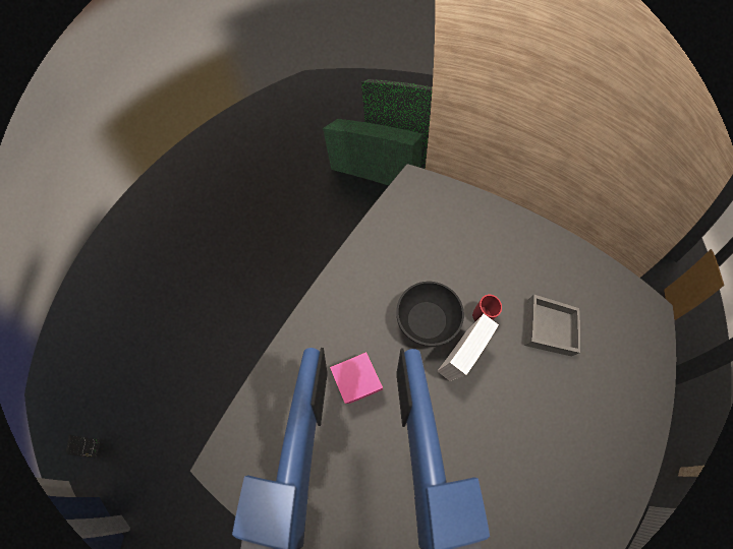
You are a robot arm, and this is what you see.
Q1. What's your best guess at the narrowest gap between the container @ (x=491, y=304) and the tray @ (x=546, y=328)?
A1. About 5.8 cm

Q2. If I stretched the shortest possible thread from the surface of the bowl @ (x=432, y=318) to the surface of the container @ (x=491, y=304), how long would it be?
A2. About 2.3 cm

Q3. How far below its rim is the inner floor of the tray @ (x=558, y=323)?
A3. About 1.6 cm

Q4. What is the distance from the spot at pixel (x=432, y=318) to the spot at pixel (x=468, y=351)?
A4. About 8.6 cm

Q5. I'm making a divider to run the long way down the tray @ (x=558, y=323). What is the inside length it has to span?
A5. About 8.2 cm

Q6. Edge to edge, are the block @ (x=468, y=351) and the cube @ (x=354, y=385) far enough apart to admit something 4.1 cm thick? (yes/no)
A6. Yes

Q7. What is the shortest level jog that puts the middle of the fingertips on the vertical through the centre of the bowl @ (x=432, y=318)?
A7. About 10.5 cm

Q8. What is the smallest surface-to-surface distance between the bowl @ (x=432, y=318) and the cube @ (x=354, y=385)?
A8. About 4.8 cm

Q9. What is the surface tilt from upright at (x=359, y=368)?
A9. About 90 deg

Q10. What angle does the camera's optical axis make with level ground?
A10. About 59 deg

